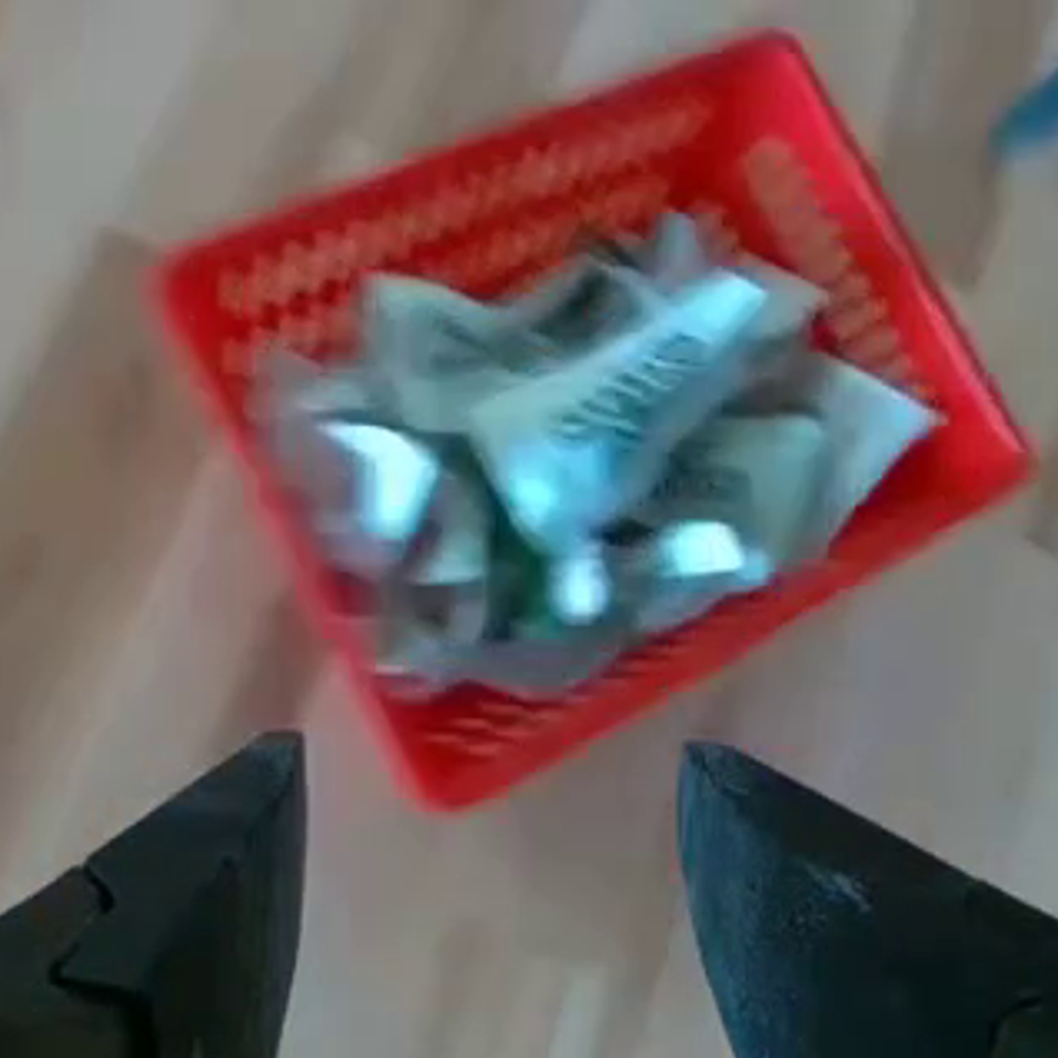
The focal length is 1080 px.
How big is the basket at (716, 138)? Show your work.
Actual span ~ 11.6 cm
Edges: (456, 143), (737, 653)
Span in the image = sqrt((737 - 456)**2 + (653 - 143)**2) = 582 px
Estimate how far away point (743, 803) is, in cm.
9.0
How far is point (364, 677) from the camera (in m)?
0.194
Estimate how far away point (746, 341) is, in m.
0.220
